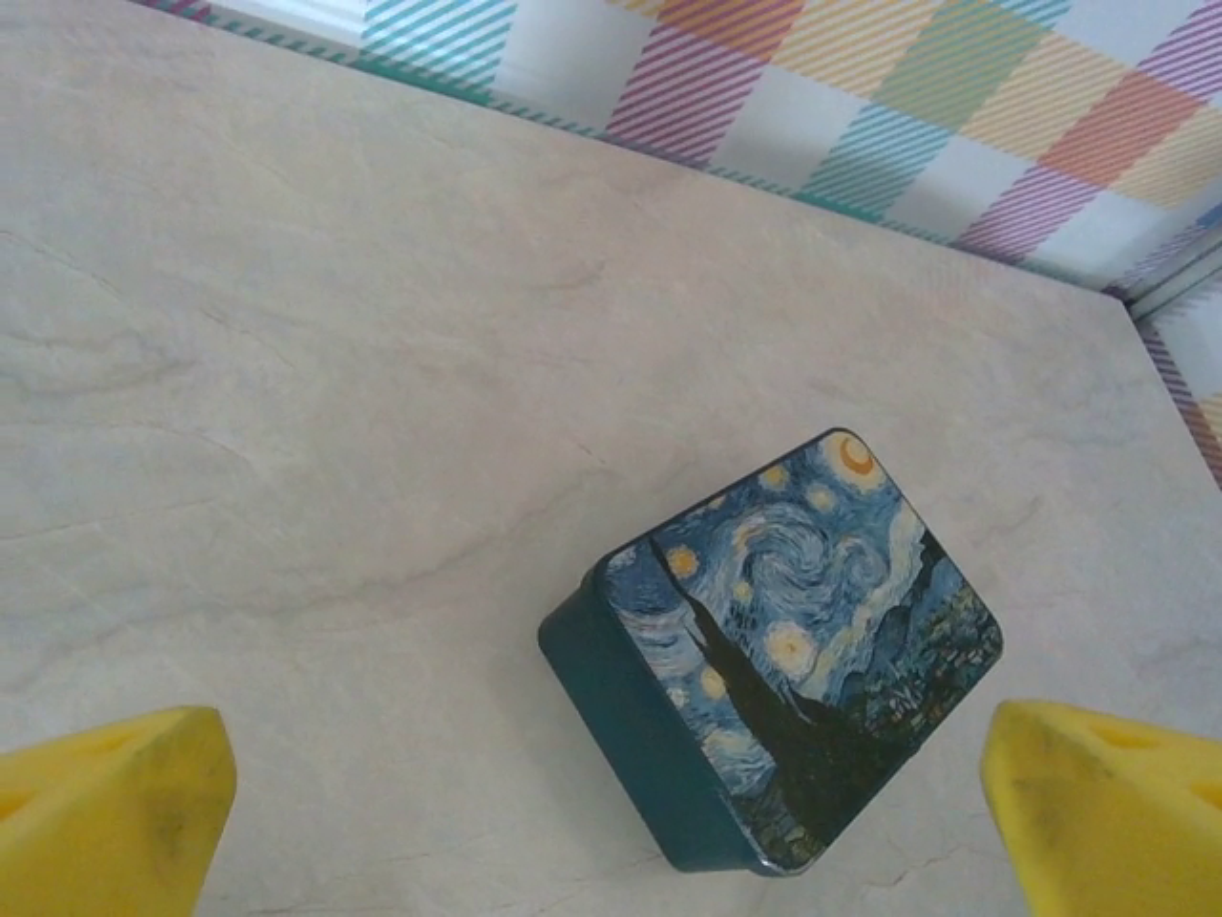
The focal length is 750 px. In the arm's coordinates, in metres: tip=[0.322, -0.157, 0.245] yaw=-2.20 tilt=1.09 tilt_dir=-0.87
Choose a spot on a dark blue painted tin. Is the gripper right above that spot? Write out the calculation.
Dark blue painted tin: pixel (770, 648)
Spot straight below the gripper: (346, 878)
Offset right in the picture ~ 0.136 m
Offset up in the picture ~ 0.077 m
Picture right, in the arm's axes = (cos(yaw), sin(yaw)) = (cos(-2.20), sin(-2.20)) = (-0.589, -0.808)
Picture up, in the arm's axes = (-sin(yaw), cos(yaw)) = (0.808, -0.589)
Move = offset right * picture right + offset up * picture up = 0.136 * (-0.589, -0.808) + 0.077 * (0.808, -0.589) = (-0.018, -0.155) m
Target = tip + move = (0.322, -0.157) + (-0.018, -0.155) = (0.304, -0.312) m
Length of the move = sqrt((-0.018)**2 + (-0.155)**2) = 0.156 m
Lined up (within 0.02 m)? 0.156 >= 0.02, so no
